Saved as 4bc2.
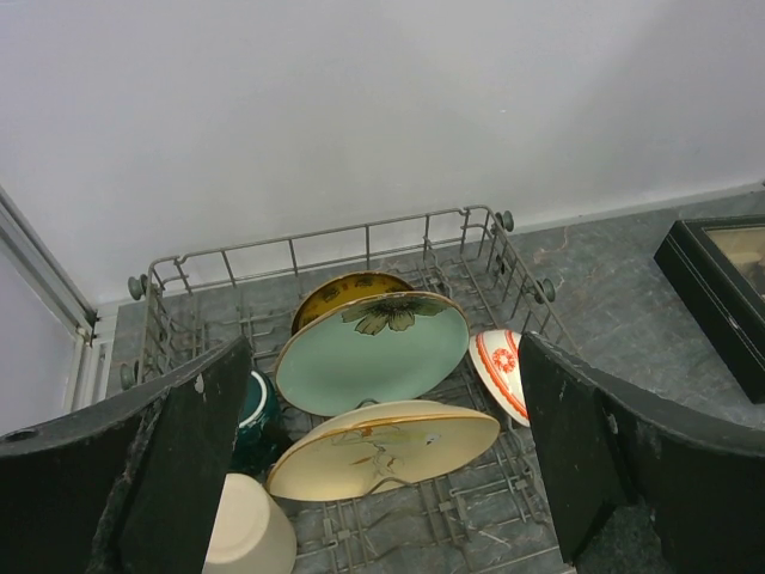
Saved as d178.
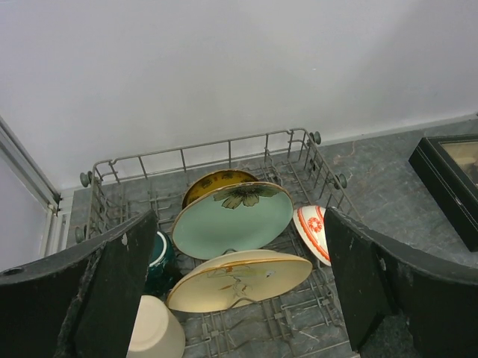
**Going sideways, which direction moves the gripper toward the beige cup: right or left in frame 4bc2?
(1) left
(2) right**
1

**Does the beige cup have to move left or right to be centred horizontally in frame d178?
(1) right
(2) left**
1

